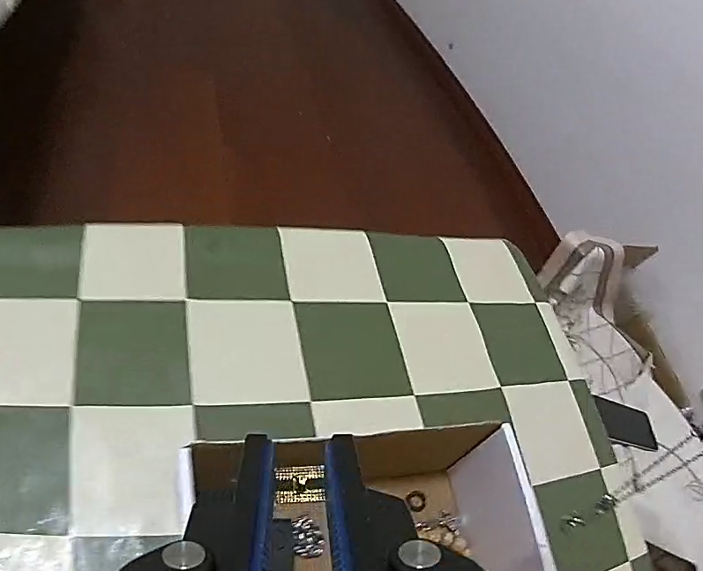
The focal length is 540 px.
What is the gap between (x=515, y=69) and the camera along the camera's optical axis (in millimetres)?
1342

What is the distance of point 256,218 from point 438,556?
3.357 ft

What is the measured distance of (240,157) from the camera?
116.8 cm

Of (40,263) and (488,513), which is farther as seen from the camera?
(40,263)

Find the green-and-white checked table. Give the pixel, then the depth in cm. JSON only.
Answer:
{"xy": [132, 344], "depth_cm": 32.8}

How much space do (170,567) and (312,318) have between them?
32.0 centimetres

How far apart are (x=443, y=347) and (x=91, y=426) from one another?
259mm

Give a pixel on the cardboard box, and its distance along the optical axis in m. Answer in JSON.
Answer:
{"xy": [503, 494], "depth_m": 0.287}

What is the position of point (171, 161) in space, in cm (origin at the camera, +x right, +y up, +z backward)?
(-38.1, 26.8, -109.5)

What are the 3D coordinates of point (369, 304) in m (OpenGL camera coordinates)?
(0.014, -0.015, -0.414)

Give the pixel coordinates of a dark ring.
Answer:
(415, 496)

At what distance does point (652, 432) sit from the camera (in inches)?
30.63

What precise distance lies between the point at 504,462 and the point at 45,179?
1.022 m

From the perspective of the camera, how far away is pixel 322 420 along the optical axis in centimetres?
34.0

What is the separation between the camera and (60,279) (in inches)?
13.36

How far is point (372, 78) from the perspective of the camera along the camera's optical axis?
1601 mm

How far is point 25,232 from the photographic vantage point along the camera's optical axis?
1.153 feet

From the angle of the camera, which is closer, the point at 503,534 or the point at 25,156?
the point at 503,534

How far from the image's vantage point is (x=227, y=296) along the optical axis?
0.376 meters

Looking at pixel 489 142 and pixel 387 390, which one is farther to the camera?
pixel 489 142
